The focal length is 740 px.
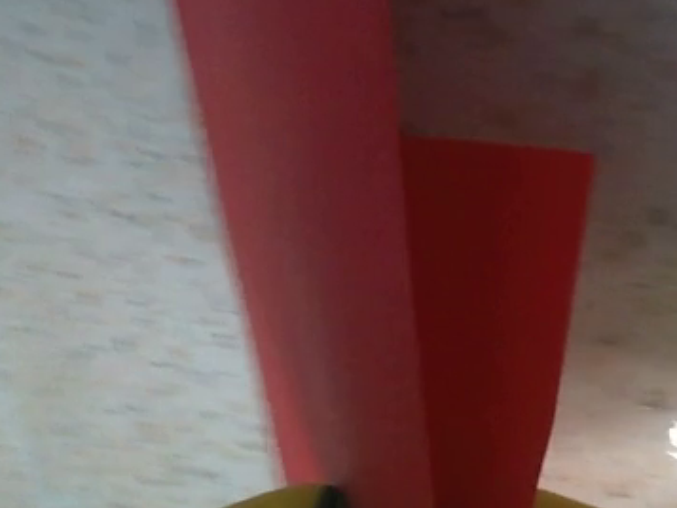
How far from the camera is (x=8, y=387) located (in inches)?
8.94

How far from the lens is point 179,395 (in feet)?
0.589

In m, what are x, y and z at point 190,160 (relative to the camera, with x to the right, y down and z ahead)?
(-0.029, -0.019, 0.149)

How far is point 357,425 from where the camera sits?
9.5 cm

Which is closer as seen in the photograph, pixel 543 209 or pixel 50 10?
pixel 543 209

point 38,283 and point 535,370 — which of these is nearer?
point 535,370

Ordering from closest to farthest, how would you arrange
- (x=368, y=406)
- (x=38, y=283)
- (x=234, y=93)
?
(x=368, y=406)
(x=234, y=93)
(x=38, y=283)

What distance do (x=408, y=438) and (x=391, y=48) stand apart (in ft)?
0.196

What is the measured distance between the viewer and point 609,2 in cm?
9.4

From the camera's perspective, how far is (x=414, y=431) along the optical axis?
0.090 m

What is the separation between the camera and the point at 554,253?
0.102m

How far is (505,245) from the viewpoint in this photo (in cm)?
9.7

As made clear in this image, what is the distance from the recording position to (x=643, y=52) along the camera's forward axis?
9.3 centimetres

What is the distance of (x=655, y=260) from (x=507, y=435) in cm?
3.5

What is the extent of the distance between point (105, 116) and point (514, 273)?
3.94 inches

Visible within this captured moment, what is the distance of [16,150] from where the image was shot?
0.596 feet

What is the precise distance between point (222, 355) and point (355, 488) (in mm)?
77

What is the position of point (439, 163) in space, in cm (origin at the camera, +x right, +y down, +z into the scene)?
(1.4, -1.2, 9.9)

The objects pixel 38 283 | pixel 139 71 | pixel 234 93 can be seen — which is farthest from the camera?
pixel 38 283

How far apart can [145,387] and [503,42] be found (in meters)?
0.126

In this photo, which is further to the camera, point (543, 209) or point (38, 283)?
point (38, 283)

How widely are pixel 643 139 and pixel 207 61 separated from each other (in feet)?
0.237

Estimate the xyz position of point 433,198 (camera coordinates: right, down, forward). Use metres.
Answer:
(0.013, -0.007, 0.097)
